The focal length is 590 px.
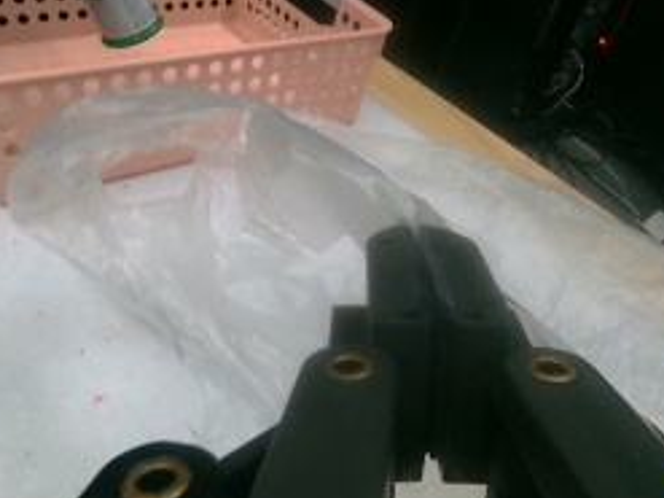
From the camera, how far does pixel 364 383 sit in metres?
0.068

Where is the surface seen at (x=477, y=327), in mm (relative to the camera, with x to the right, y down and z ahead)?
(20, 10, 77)

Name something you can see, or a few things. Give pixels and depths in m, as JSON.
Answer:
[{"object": "basket", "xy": [205, 63], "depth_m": 0.357}]

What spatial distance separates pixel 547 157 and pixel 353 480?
190.9 cm

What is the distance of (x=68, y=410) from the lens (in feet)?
0.862

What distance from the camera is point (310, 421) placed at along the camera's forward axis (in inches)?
2.46

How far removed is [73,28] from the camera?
0.497 m

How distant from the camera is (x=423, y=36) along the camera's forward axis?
1.450 metres

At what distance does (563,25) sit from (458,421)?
1.837 meters

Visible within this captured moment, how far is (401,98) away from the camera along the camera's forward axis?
0.549 metres

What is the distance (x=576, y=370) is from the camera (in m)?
0.070

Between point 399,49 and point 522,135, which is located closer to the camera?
point 399,49

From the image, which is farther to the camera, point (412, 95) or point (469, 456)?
point (412, 95)

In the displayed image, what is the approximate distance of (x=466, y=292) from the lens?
0.281 ft

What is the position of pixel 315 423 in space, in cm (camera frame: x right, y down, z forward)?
(-0.2, 1.9, 6.2)

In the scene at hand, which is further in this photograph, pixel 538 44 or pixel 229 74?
pixel 538 44

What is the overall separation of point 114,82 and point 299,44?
12.0 centimetres
